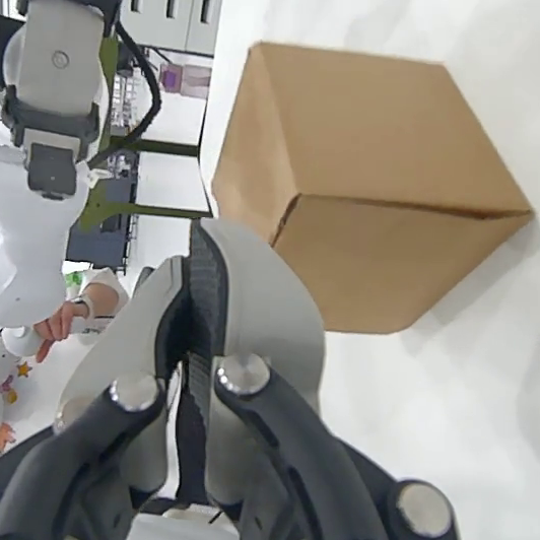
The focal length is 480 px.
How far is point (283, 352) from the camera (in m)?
0.091
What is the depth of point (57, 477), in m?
0.069
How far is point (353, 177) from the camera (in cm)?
14.4
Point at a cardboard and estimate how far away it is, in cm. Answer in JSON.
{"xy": [367, 172], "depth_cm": 14.7}
